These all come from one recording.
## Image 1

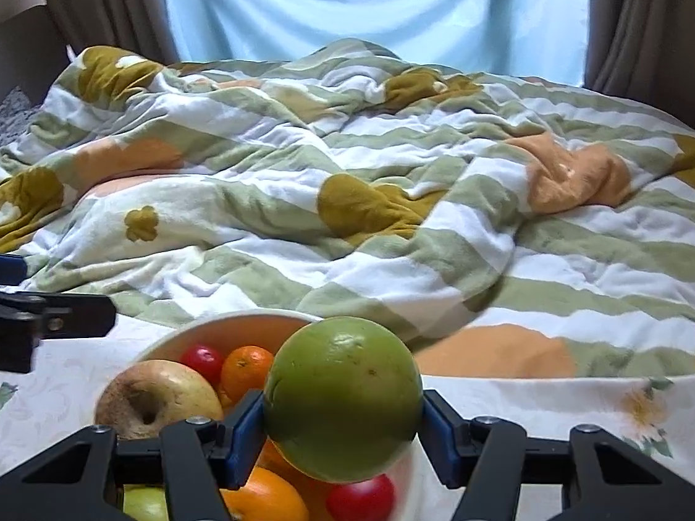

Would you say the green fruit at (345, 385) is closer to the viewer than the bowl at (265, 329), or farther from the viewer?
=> closer
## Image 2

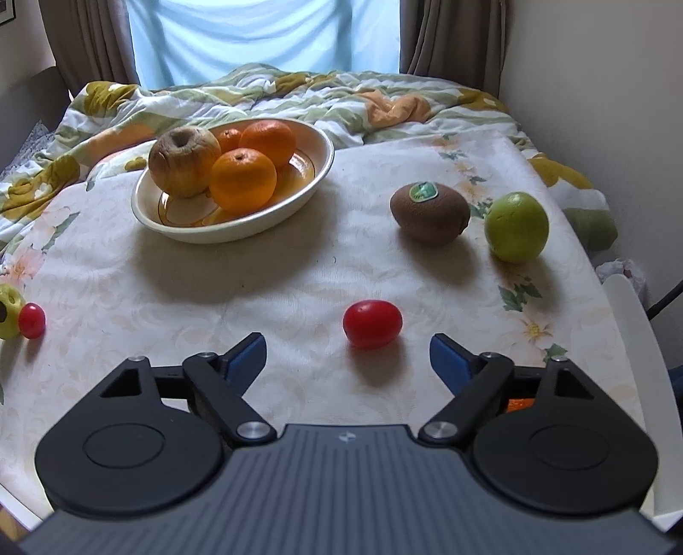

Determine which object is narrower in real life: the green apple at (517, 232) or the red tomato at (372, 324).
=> the red tomato
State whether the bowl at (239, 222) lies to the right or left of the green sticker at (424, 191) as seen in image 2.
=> left
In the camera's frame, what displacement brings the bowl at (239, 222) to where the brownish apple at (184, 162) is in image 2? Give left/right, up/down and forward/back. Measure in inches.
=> left by 2.6 inches; up by 2.3 inches; forward by 1.1 inches
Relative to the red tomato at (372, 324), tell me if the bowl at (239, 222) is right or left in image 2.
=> left
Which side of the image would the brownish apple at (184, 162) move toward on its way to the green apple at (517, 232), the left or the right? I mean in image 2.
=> right
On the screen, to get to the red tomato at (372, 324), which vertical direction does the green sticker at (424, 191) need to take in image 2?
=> down
